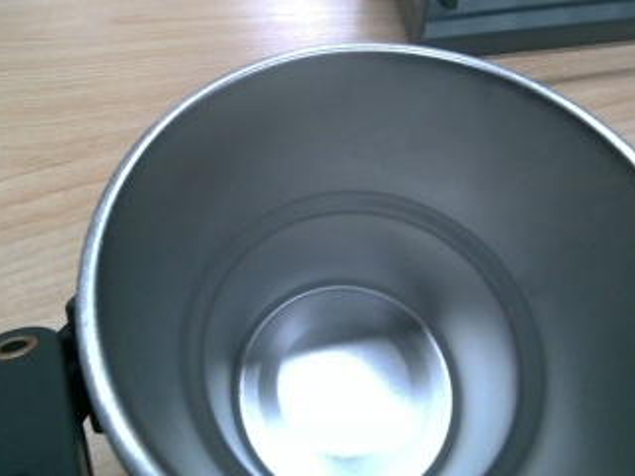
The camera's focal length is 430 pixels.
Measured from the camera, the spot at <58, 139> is 0.175 metres away.
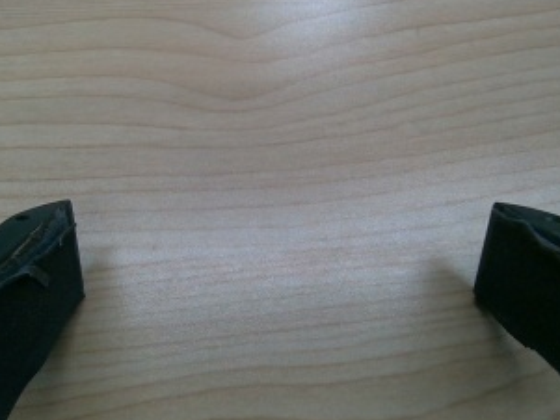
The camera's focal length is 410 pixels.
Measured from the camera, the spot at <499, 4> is 0.146 metres away.
